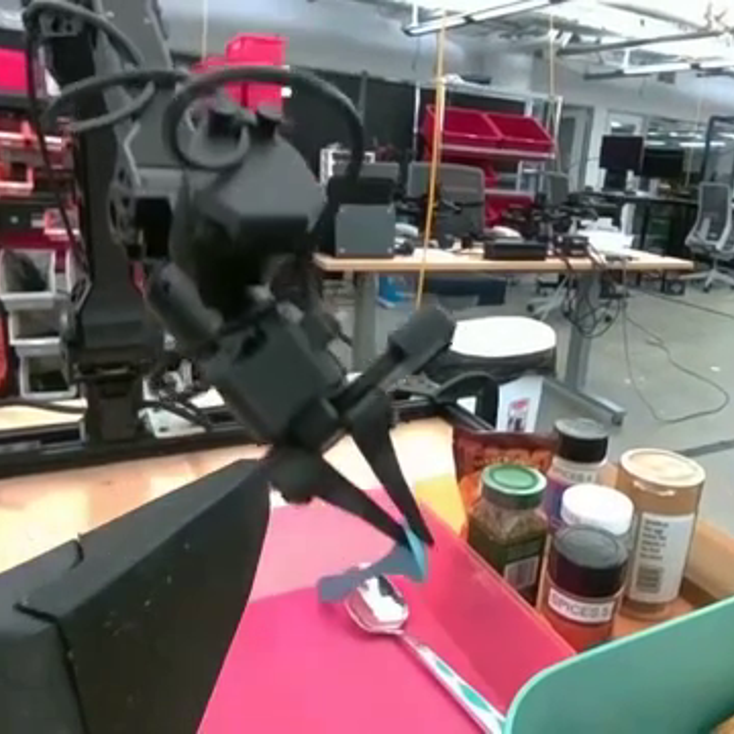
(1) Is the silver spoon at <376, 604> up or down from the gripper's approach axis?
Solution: down
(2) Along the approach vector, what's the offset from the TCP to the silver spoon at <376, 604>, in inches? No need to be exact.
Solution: 11 in
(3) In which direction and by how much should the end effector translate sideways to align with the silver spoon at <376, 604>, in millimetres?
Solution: 55 mm to the left
